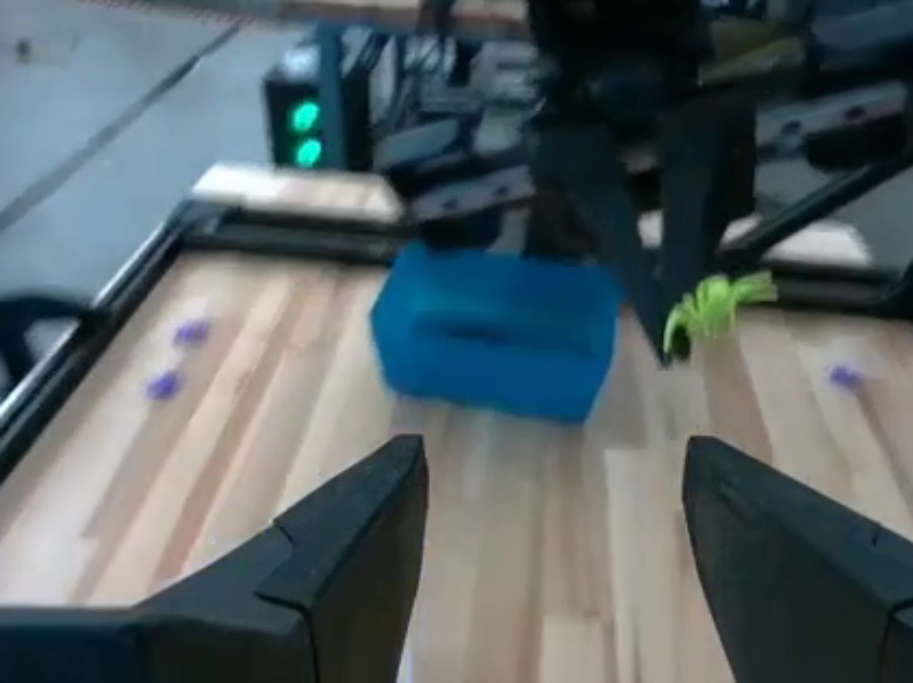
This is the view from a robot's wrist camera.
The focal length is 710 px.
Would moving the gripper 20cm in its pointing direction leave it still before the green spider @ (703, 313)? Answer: no
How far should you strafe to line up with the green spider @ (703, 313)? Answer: right: 4.8cm
